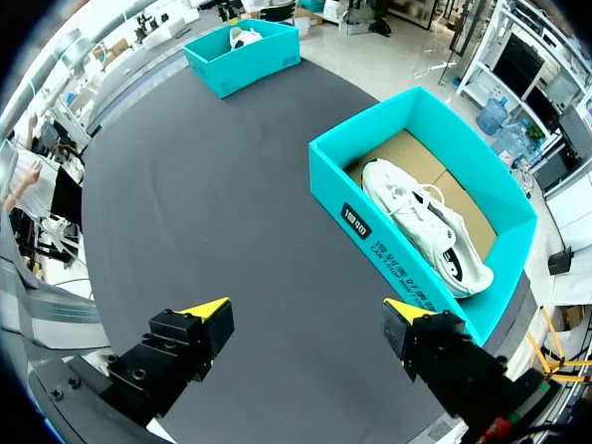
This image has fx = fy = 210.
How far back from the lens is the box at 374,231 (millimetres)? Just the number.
259
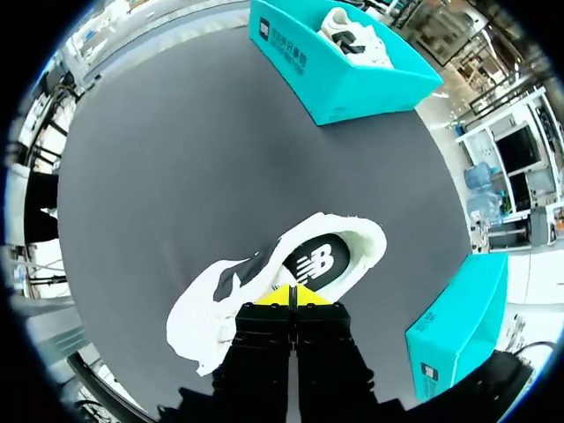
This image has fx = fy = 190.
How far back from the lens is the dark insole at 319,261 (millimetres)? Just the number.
214
